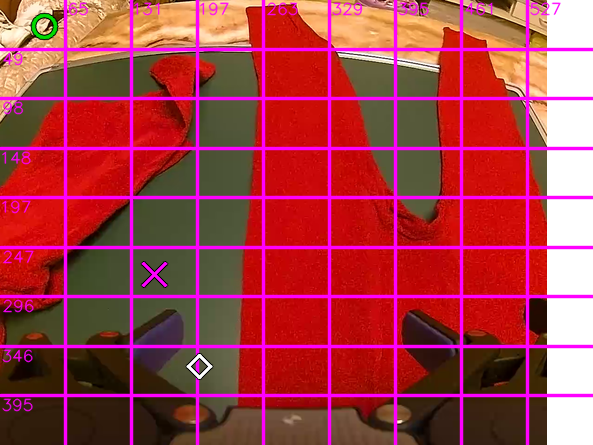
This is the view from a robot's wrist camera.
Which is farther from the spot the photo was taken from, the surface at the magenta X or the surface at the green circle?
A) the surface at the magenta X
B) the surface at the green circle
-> B
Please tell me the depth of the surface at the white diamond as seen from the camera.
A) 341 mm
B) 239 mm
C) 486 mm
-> B
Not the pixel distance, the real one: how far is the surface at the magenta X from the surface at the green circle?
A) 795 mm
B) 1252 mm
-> B
